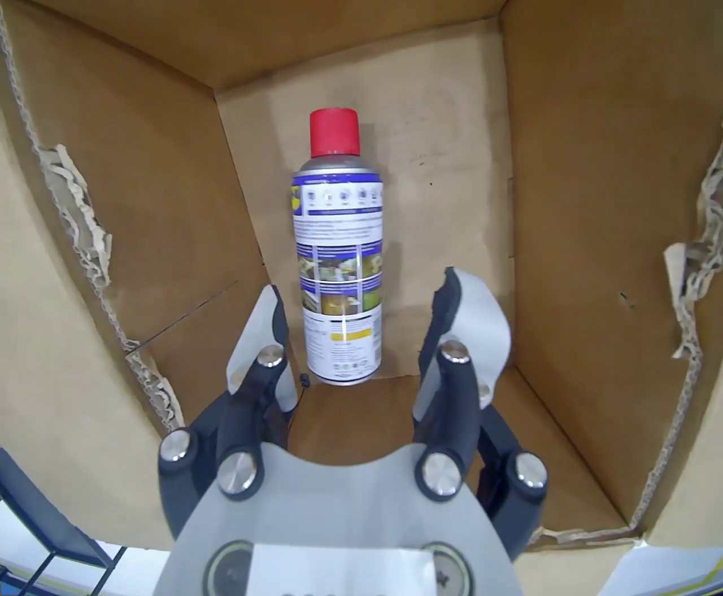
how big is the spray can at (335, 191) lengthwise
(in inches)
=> 6.8 in
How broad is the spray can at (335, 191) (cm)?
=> 5.2 cm
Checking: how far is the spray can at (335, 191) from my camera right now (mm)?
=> 145 mm
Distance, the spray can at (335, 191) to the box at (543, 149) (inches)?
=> 5.2 in
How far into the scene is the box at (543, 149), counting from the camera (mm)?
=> 157 mm
